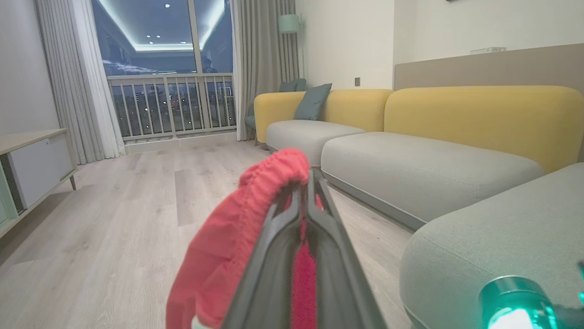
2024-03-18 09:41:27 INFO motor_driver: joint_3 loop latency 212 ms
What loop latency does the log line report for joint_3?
The log line reports a loop latency of 212 ms for joint_3.
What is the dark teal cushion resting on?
The dark teal cushion is resting on the sofa.
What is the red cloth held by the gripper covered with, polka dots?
No polka dots; it looks plain red.
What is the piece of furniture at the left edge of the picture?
It is a low cabinet with a pale front and thin legs.
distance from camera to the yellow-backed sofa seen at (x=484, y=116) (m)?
Approximately 1.40 metres
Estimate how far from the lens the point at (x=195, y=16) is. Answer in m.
Approximately 3.76 metres
